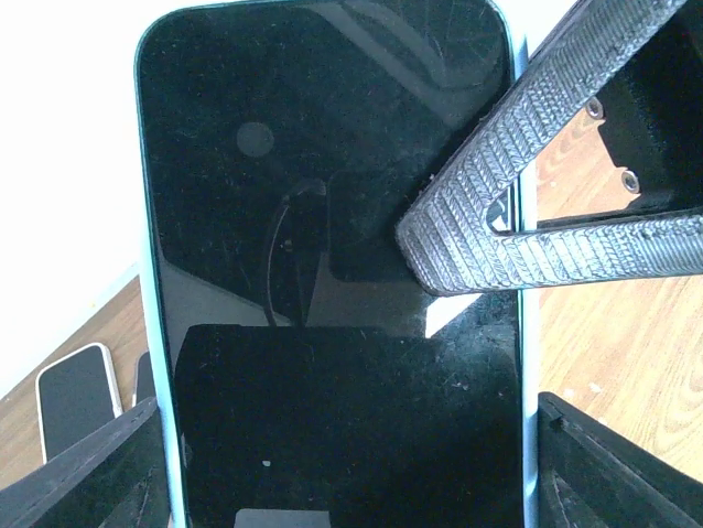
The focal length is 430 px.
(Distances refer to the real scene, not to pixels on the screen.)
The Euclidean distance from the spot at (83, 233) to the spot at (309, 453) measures 46.8 centimetres.
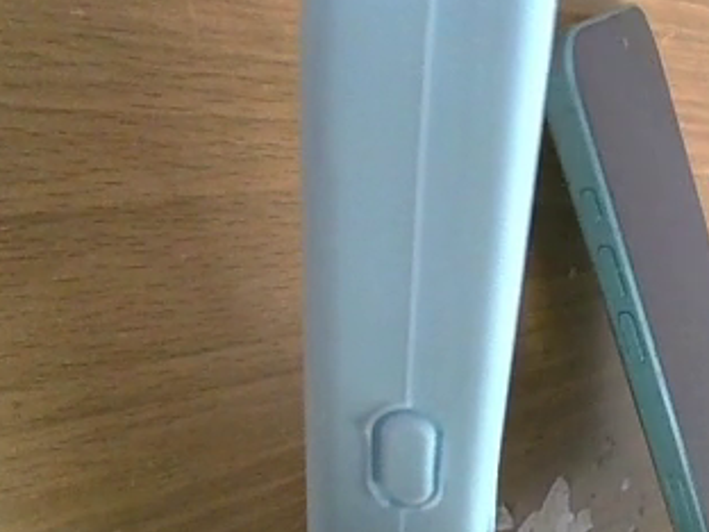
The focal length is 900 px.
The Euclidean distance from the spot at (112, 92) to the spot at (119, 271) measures 2.7 centimetres.
